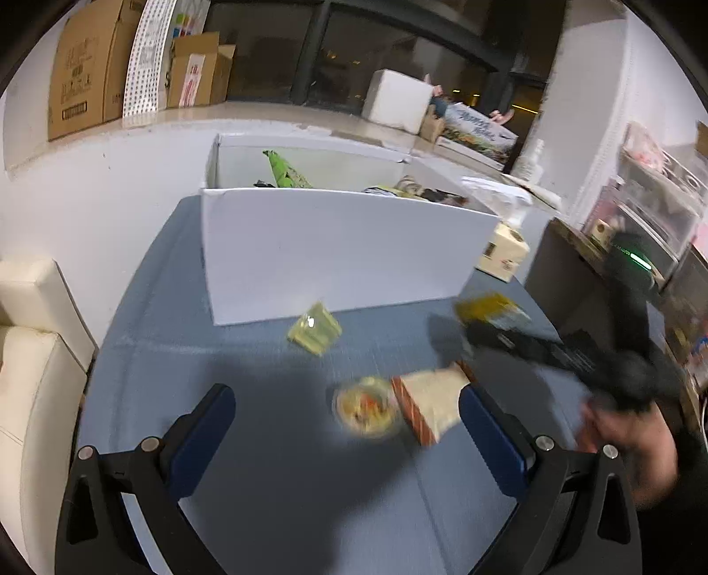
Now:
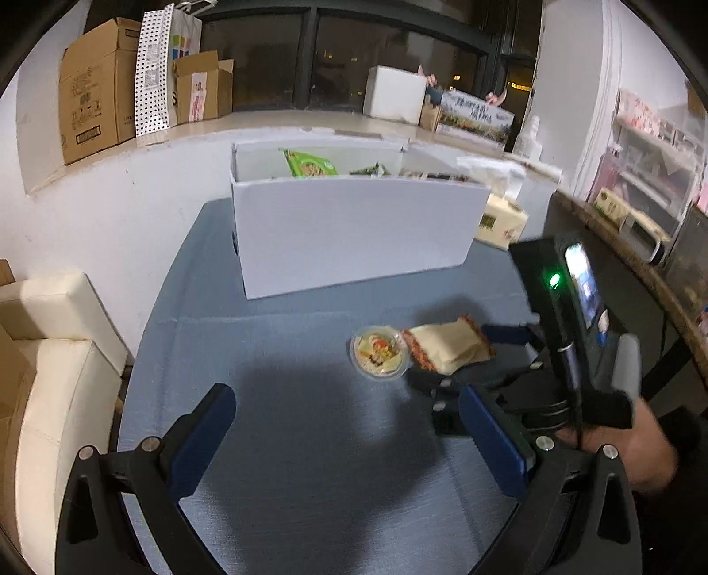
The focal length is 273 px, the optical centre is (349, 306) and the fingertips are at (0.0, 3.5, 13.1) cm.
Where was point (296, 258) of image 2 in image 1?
[272, 282]
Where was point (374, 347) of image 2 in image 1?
[361, 403]
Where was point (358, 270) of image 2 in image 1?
[344, 298]
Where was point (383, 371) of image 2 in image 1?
[369, 430]
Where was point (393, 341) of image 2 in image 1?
[382, 398]
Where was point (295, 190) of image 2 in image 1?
[275, 201]
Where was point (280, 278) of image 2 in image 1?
[252, 304]
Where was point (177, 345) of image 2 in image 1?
[133, 374]
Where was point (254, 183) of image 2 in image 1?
[228, 190]
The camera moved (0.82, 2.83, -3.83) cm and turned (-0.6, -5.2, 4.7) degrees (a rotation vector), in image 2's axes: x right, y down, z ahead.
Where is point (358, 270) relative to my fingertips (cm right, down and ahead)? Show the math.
Match in image 1: (344, 298)
Lens distortion: small
With the camera's turn undone = (344, 298) rotated by (0.6, 5.2, -4.7) degrees = (368, 295)
Shift in y = 295 - 270 = 25 px
Pixels from centre = 295 - 306 = -11 px
Depth = (focal length * move down - pixels from centre * move ahead) / shift = (273 * 2.83 - (-11) * (-3.83)) / 25 = (772.59 - 42.13) / 25 = 730.46 / 25 = 29.2 cm
Right of the camera = (x - centre x) * depth / focal length = (358 - 349) * 29.2 / 273 = 1.0 cm
Down from the camera = (y - centre y) * depth / focal length = (270 - 306) * 29.2 / 273 = -3.9 cm
From the fingertips = (right, down, depth) - fingertips = (1.0, -3.9, 29.2) - (0.0, 3.5, 13.1) = (1.0, -7.4, 16.1) cm
Is that point where the fingertips would close? no
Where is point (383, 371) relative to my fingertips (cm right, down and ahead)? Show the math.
Match in image 1: (369, 430)
Lens distortion: too large to triangulate
Depth: about 21.1 cm
Right of the camera: about 2.7 cm
Down from the camera: about 5.2 cm
From the fingertips = (right, down, depth) - fingertips = (2.7, 5.2, 21.1) - (0.0, 3.5, 13.1) = (2.7, 1.7, 8.0) cm
Is that point where the fingertips would close? no
